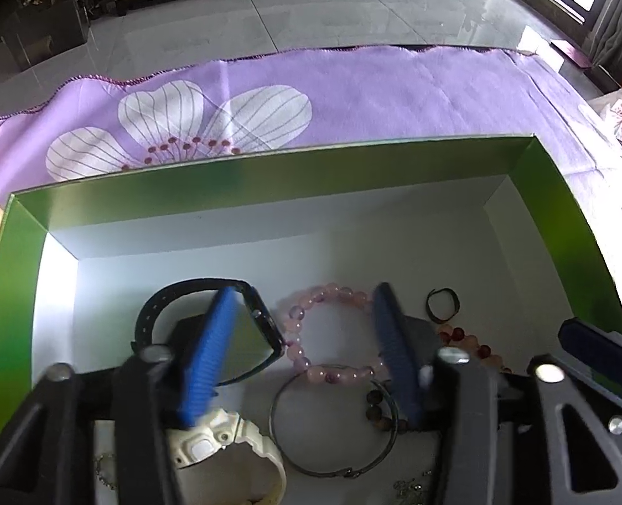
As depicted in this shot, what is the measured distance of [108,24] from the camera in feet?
3.525

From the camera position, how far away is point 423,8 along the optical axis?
1.306 m

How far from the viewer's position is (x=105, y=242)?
0.163 m

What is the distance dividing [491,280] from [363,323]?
0.287 ft

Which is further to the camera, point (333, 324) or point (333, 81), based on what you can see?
point (333, 81)

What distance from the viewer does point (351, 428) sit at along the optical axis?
6.00 inches

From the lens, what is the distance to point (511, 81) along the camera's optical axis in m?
0.304

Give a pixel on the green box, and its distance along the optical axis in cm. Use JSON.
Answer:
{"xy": [21, 240], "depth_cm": 11.7}

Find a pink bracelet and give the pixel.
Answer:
(331, 334)

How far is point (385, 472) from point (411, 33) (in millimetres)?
1490

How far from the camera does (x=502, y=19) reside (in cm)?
141.5

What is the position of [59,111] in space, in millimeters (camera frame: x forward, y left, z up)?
(220, 223, 115)

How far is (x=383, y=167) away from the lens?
0.153 metres

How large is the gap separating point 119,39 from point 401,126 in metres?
1.372

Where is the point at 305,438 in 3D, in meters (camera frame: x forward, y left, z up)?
(0.149, 0.002, -0.092)

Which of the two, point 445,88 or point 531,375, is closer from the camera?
point 531,375

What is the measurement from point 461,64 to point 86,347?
418 mm

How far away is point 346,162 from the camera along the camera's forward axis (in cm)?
14.4

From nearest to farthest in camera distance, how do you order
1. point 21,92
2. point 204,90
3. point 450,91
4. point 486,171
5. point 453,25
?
point 486,171, point 204,90, point 450,91, point 21,92, point 453,25
